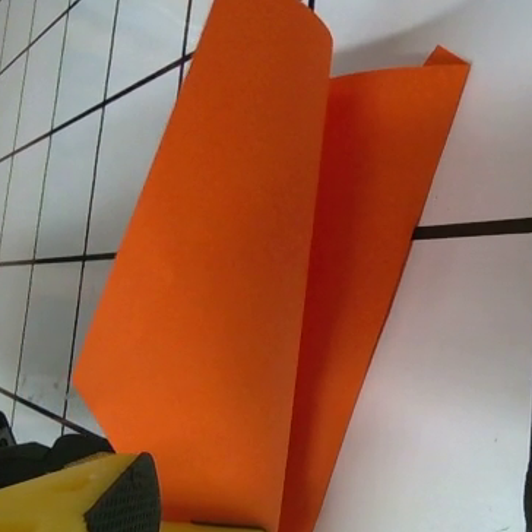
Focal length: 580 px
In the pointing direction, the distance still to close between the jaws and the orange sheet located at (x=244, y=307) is 59 millimeters.
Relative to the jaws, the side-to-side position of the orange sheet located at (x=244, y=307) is 24 millimeters to the left.
